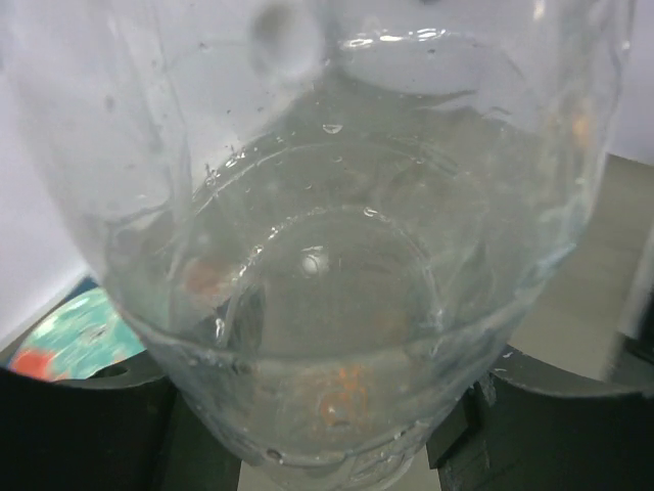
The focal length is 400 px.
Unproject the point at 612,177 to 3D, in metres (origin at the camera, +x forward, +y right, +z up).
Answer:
(0.664, 0.472, 0.115)

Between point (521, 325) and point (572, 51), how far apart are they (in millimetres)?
630

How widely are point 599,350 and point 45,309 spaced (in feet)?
2.636

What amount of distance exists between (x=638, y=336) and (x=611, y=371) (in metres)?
0.064

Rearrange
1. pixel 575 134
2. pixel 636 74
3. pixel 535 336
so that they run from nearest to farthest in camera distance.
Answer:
pixel 535 336
pixel 636 74
pixel 575 134

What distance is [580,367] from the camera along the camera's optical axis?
48.7 centimetres

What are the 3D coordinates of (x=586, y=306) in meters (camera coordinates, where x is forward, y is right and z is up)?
(0.534, 0.343, -0.081)

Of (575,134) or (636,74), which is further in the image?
(575,134)

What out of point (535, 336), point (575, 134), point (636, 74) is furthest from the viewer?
point (575, 134)

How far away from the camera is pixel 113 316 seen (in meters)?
0.580

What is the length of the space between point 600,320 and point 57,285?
0.812 m

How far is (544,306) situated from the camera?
540 millimetres

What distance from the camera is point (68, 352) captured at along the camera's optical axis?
55.4 cm

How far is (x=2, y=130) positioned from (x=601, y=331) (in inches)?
31.93

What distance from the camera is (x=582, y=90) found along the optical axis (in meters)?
0.844

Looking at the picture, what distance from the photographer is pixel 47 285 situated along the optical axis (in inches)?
25.01

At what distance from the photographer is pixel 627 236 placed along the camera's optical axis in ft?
1.936

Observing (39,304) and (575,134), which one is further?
(575,134)

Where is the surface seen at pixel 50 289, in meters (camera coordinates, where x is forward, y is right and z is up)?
(0.641, -0.457, -0.071)

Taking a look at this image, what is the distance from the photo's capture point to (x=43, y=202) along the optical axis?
580 mm

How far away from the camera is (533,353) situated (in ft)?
1.650

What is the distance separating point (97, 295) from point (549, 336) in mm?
641
